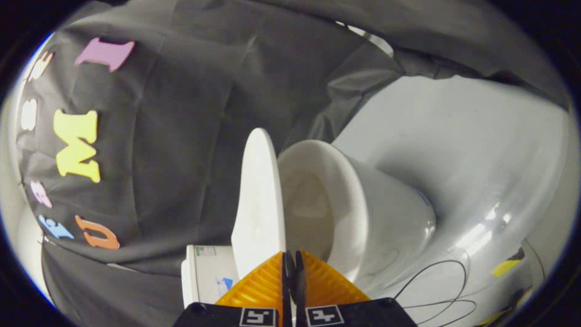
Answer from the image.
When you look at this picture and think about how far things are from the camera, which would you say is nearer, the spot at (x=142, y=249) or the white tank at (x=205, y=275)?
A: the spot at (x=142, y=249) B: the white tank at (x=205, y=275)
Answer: B
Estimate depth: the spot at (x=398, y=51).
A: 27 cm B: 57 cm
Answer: B
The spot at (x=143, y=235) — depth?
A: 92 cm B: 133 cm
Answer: A
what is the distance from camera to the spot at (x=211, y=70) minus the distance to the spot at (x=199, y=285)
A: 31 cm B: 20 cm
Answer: A
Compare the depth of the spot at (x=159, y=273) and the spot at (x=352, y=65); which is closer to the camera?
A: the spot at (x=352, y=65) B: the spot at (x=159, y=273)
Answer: A
